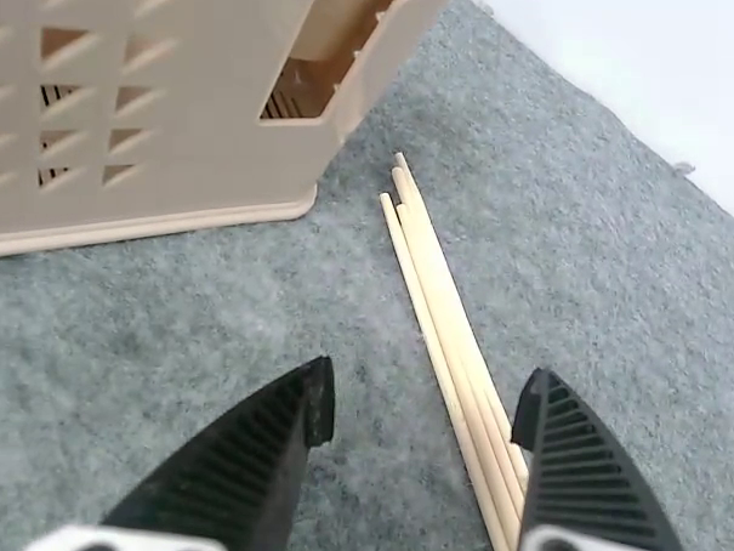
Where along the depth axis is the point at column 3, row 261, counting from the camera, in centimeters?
approximately 16.5 centimeters
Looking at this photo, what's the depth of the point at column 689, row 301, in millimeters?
approximately 294 millimeters
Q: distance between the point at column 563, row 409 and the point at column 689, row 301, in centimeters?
approximately 22.5 centimeters
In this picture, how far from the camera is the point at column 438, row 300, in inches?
approximately 8.7 inches
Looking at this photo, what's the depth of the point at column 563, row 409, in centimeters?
approximately 11.1 centimeters
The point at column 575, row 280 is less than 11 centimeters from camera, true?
no
